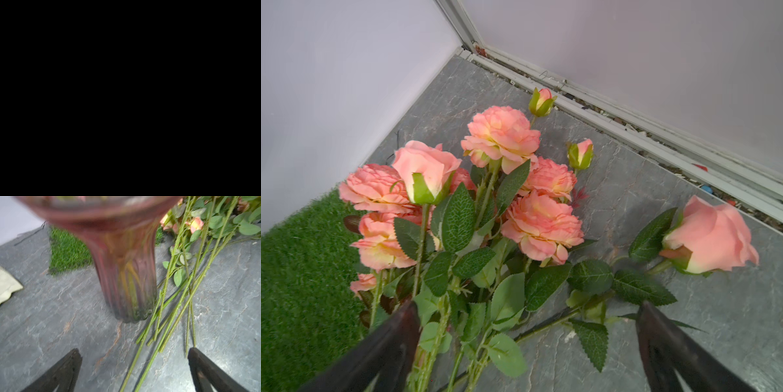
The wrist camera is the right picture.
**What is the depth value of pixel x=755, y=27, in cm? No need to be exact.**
16cm.

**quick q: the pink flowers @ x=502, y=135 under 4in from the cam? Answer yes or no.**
No.

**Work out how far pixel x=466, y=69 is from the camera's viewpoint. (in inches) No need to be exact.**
17in.

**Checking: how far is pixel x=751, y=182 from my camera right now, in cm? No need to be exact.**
24cm.

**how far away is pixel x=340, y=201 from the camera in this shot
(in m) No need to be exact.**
0.39m.

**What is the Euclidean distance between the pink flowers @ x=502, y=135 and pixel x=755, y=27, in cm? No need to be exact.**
21cm.

